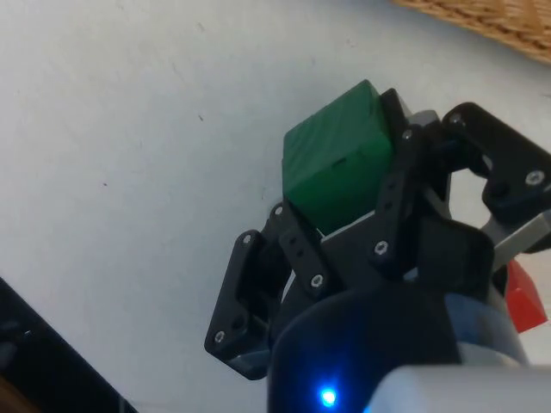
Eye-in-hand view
From where the picture was taken, pixel 123,360 is about 613 mm away.
From where the picture was taken, pixel 159,319 is about 563 mm away.
From where the picture was taken, pixel 10,246 is about 516 mm away.
From where the picture was taken, pixel 124,21 is about 370 mm away.
From where the picture was taken, pixel 46,201 is about 477 mm away.
From where the picture was taken, pixel 197,85 is about 395 mm away.
